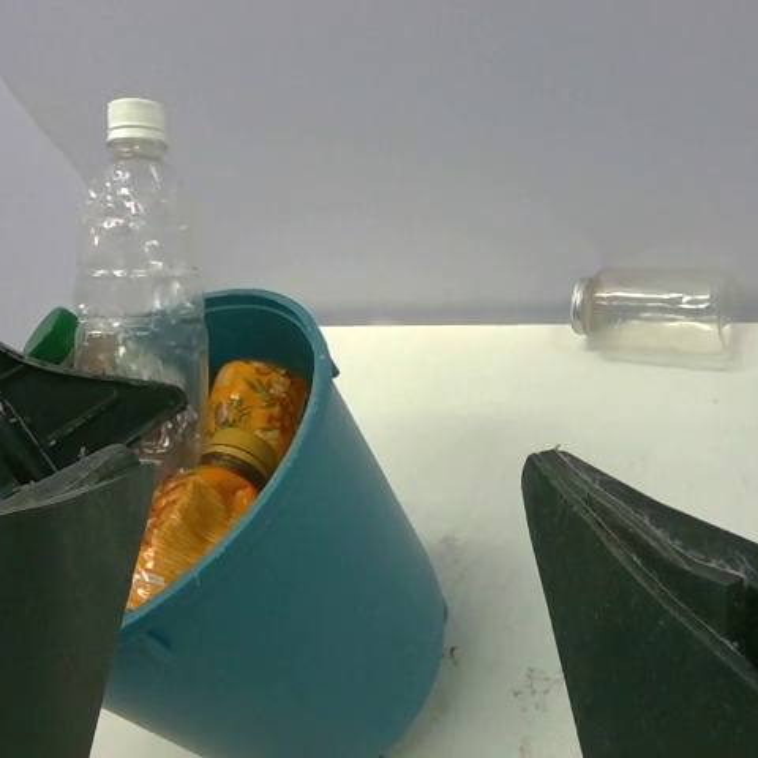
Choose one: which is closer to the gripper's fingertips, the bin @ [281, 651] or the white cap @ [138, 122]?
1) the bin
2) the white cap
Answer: 1
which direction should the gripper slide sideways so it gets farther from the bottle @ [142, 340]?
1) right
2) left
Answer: 1
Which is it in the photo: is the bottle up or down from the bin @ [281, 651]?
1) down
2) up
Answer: 2
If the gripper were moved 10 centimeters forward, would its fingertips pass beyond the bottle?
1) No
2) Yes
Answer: 1
